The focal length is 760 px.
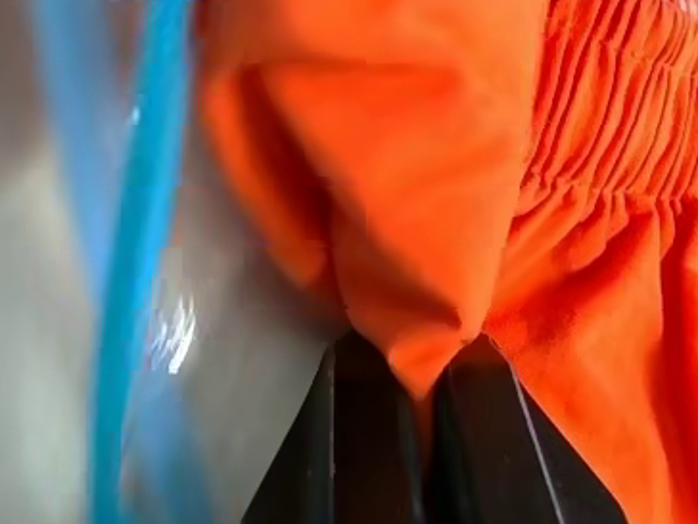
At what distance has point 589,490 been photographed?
6.6 cm

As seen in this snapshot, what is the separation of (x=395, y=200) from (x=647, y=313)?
5.5 cm

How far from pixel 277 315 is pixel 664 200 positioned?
6.5 centimetres

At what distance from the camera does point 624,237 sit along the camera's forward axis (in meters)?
0.110

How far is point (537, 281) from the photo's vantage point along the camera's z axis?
0.104m

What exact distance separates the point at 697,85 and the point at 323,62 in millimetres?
70

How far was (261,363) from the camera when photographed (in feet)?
0.284

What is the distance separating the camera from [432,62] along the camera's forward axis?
2.85 inches

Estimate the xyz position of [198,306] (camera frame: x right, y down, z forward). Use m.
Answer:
(-0.017, 0.005, 0.085)

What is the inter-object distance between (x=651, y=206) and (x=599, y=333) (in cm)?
2.5

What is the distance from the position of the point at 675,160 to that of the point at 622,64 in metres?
0.018

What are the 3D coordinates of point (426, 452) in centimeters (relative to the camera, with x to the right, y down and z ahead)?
(0.7, 1.8, 7.1)

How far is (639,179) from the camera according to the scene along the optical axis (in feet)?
0.366

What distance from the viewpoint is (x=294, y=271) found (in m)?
0.084

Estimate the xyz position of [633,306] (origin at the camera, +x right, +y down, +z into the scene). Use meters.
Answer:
(0.040, 0.006, 0.107)

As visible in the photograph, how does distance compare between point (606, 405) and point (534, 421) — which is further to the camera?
point (606, 405)

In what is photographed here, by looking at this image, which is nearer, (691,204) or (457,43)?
(457,43)

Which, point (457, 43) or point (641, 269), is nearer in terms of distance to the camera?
point (457, 43)

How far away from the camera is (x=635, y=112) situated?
10.9 centimetres

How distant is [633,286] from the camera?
10.7 cm
